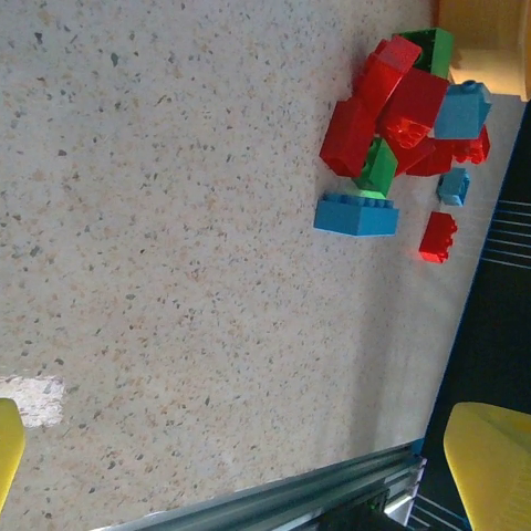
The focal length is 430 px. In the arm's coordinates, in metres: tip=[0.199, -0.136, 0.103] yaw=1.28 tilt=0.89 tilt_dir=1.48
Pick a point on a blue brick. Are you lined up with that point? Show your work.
Blue brick: pixel (343, 215)
Spot straight below the gripper: (29, 309)
Gap right in the picture ≈ 0.191 m
Gap up in the picture ≈ 0.007 m
Picture right, in the arm's axes = (cos(yaw), sin(yaw)) = (cos(1.28), sin(1.28)) = (0.287, 0.958)
Picture up, in the arm's axes = (-sin(yaw), cos(yaw)) = (-0.958, 0.287)
Move = gap right × picture right + gap up × picture up = 0.191 × (0.287, 0.958) + 0.007 × (-0.958, 0.287) = (0.048, 0.185) m
Target = tip + move = (0.199, -0.136) + (0.048, 0.185) = (0.247, 0.049) m
Distance to move = √(0.048² + 0.185²) = 0.191 m
Lined up (within 0.02 m)? 0.191 ≥ 0.02, so no
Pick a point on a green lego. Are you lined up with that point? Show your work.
Green lego: pixel (434, 39)
Spot straight below the gripper: (29, 309)
Gap right in the picture ≈ 0.281 m
Gap up in the picture ≈ 0.118 m
Picture right, in the arm's axes = (cos(yaw), sin(yaw)) = (cos(1.28), sin(1.28)) = (0.287, 0.958)
Picture up, in the arm's axes = (-sin(yaw), cos(yaw)) = (-0.958, 0.287)
Move = gap right × picture right + gap up × picture up = 0.281 × (0.287, 0.958) + 0.118 × (-0.958, 0.287) = (-0.032, 0.303) m
Target = tip + move = (0.199, -0.136) + (-0.032, 0.303) = (0.167, 0.167) m
Distance to move = √((-0.032)² + 0.303²) = 0.305 m
Lined up (within 0.02 m)? 0.305 ≥ 0.02, so no
